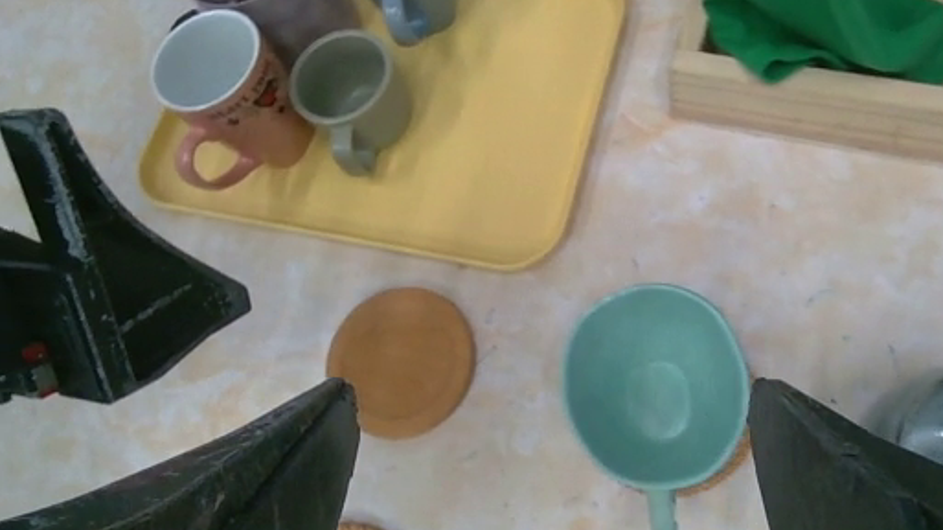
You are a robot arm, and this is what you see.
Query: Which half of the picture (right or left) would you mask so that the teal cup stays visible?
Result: Left
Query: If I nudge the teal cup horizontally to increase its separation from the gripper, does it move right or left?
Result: Right
